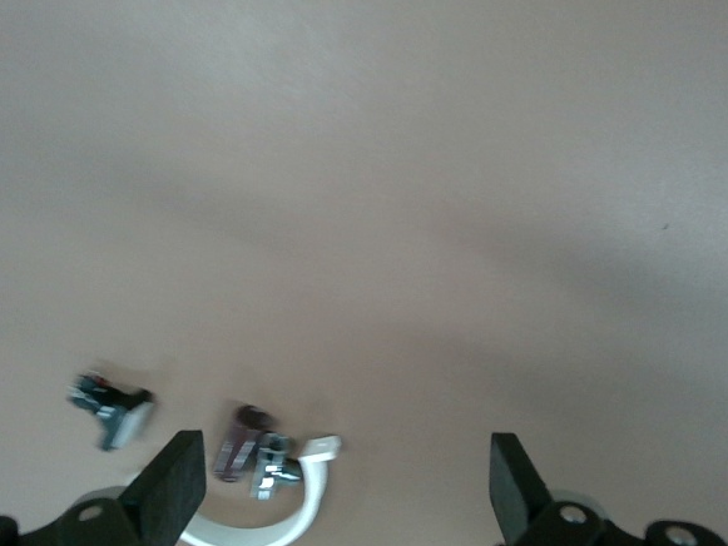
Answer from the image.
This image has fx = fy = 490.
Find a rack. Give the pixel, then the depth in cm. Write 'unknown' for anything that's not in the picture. unknown
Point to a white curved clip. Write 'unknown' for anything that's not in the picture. (267, 535)
